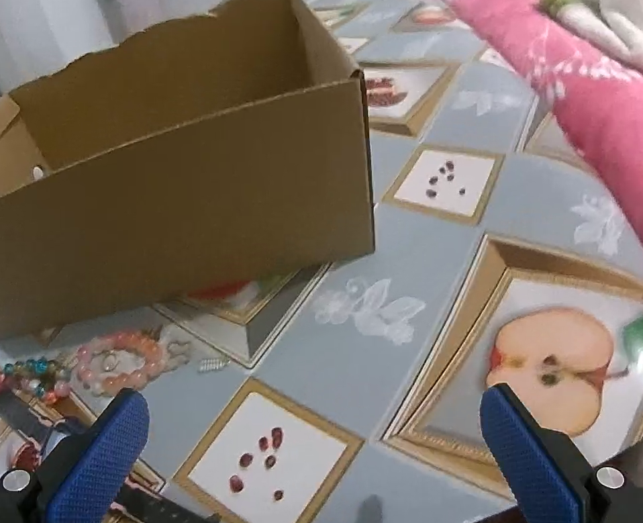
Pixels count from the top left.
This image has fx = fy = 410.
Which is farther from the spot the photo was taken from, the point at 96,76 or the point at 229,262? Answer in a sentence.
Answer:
Depth comparison of the point at 96,76 and the point at 229,262: the farther is the point at 96,76.
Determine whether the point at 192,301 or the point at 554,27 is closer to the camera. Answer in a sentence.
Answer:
When the point at 192,301 and the point at 554,27 are compared by distance to the camera, the closer is the point at 192,301.
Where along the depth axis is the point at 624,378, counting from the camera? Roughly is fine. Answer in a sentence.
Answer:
Relative to the camera, the point at 624,378 sits at a depth of 149 mm.
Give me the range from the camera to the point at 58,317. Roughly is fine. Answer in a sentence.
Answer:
In camera coordinates, the point at 58,317 has a depth of 219 mm.
